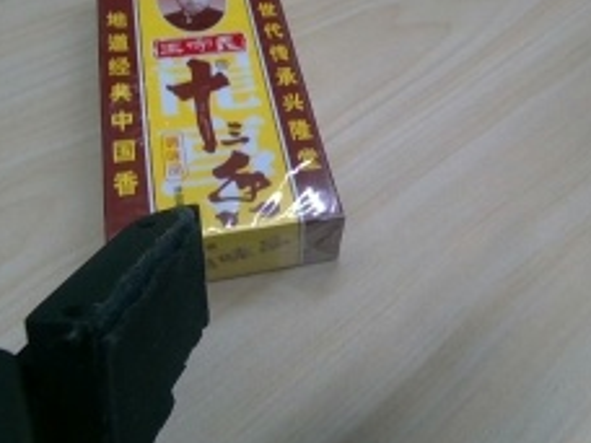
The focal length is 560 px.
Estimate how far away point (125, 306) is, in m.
0.068
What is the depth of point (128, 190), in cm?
14.3
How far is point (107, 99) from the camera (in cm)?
15.8
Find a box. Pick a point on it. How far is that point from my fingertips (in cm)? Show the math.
Where the fingertips would meet: pixel (416, 239), depth: about 11.4 cm
Box: pixel (213, 110), depth: about 16.0 cm
Forward = object depth - fingertip depth = 16.0 - 11.4 = 4.6 cm
Right of the fingertips: about -5.4 cm
Down from the fingertips: about -3.4 cm
Total distance = sqrt(forward^2 + right^2 + down^2) = sqrt(4.6^2 + (-5.4)^2 + (-3.4)^2) = 7.9 cm
